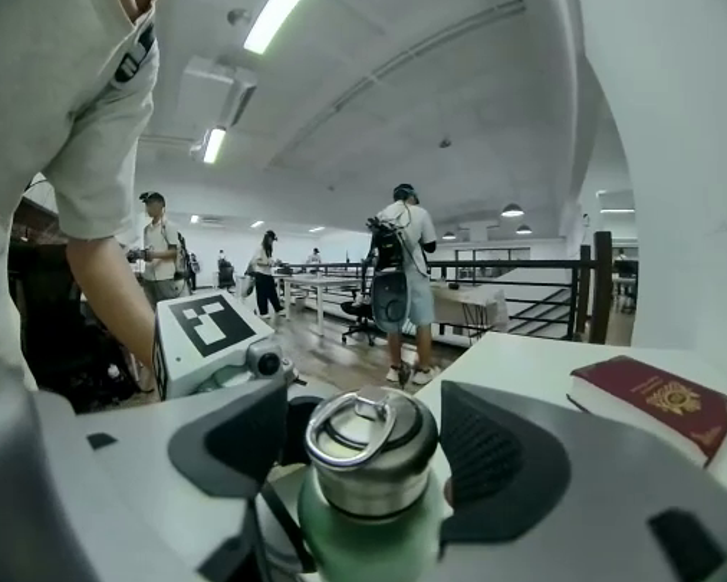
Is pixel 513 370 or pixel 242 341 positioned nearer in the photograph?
pixel 242 341

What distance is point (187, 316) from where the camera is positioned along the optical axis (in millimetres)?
149

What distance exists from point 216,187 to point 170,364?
5143 millimetres

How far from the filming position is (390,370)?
1999 millimetres

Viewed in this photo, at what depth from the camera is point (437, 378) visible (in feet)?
1.199

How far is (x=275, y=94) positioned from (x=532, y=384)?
378.9 centimetres

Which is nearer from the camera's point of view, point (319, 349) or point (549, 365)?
point (549, 365)

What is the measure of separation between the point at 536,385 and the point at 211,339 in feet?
1.477

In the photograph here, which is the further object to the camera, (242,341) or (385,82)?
(385,82)

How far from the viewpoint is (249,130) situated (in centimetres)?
289.6

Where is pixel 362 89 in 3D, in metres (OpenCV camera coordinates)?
(-0.009, -2.722, 2.258)

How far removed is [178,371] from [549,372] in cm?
52.5

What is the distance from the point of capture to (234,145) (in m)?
3.255

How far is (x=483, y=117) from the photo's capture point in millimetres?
2651

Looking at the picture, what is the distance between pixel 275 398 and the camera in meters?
0.076

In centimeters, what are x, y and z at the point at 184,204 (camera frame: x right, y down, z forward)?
(-359.9, -167.4, 341.4)

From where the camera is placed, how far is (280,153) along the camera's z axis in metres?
3.758

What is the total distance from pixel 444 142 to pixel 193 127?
159.87 inches

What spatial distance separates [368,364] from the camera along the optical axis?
2.227 metres

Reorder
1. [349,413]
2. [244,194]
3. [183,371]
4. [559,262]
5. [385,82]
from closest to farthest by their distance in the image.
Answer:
1. [349,413]
2. [183,371]
3. [559,262]
4. [385,82]
5. [244,194]

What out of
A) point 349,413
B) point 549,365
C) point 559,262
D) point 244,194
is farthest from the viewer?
point 244,194

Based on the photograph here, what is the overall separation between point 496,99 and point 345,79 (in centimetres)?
225.2

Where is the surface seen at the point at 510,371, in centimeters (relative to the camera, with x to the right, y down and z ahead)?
(28.0, 15.8, 36.0)
